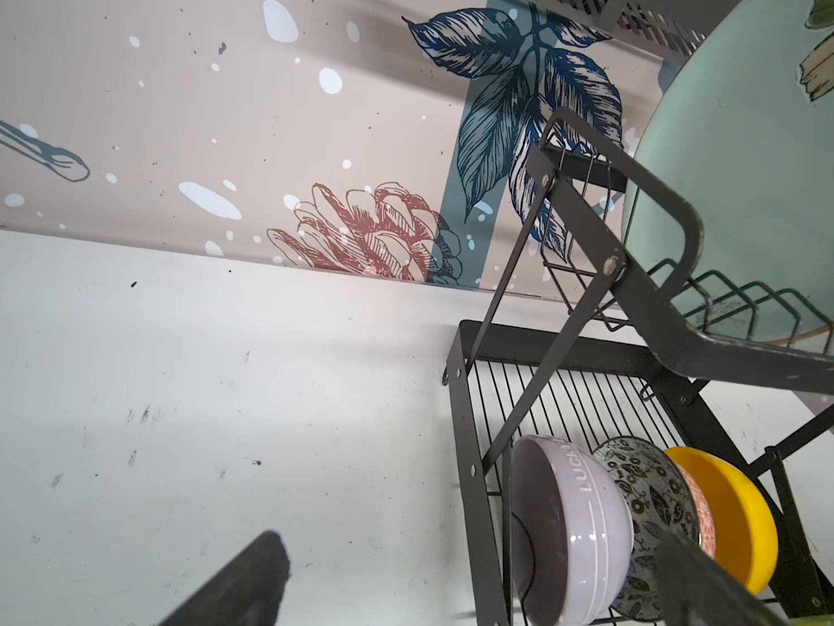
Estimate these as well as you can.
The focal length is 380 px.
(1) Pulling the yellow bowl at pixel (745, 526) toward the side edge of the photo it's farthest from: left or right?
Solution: left
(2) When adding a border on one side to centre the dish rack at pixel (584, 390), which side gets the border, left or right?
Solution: right
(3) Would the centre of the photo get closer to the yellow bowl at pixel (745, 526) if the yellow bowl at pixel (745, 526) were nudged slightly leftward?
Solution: yes
